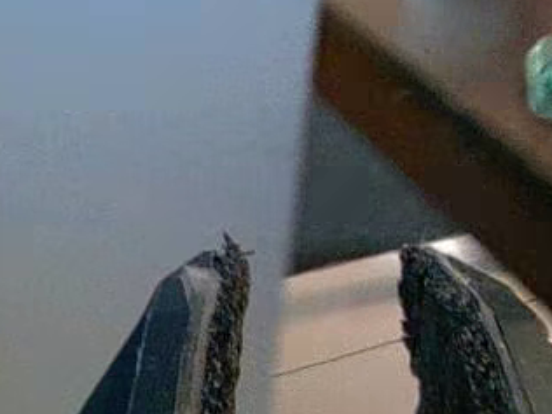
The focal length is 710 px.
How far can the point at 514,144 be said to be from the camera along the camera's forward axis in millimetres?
311

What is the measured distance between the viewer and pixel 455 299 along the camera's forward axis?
0.294 feet

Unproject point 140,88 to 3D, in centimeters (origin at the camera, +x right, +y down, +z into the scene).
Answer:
(-6.2, -5.4, 31.9)

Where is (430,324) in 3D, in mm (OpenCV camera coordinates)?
(20, 15, 93)

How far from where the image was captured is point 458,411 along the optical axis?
8.2 centimetres

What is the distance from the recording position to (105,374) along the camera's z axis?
0.08 meters

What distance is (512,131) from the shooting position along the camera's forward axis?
0.32 meters

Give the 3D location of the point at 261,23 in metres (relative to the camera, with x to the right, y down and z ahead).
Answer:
(-0.007, -0.086, 0.329)

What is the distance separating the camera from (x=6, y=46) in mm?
285

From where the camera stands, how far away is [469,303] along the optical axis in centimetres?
8.9

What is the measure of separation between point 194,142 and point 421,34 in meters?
0.14

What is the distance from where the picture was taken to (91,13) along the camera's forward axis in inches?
11.49

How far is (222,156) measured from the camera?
356mm
